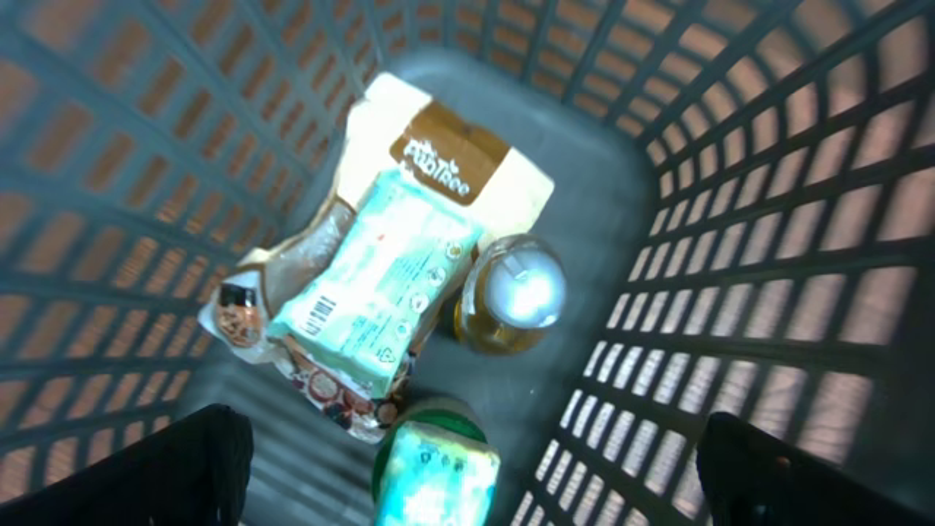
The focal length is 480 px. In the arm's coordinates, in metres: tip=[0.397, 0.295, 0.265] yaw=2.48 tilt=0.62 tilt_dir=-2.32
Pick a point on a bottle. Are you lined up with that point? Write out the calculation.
Bottle: at (512, 301)
Spot straight below the gripper: (446, 368)
Error right in the image: about 0.021 m
Error up in the image: about 0.033 m
Image right, in the arm's axes = (cos(yaw), sin(yaw)) = (cos(2.48), sin(2.48)) = (-0.789, 0.614)
Image up, in the arm's axes = (-sin(yaw), cos(yaw)) = (-0.614, -0.789)
Move = error right * image right + error up * image up = 0.021 * (-0.789, 0.614) + 0.033 * (-0.614, -0.789) = (-0.037, -0.013) m
Goal = tip + move = (0.397, 0.295) + (-0.037, -0.013) = (0.360, 0.282) m
Distance to move = sqrt((-0.037)^2 + (-0.013)^2) = 0.039 m
Lined up (within 0.02 m)? 0.039 >= 0.02, so no
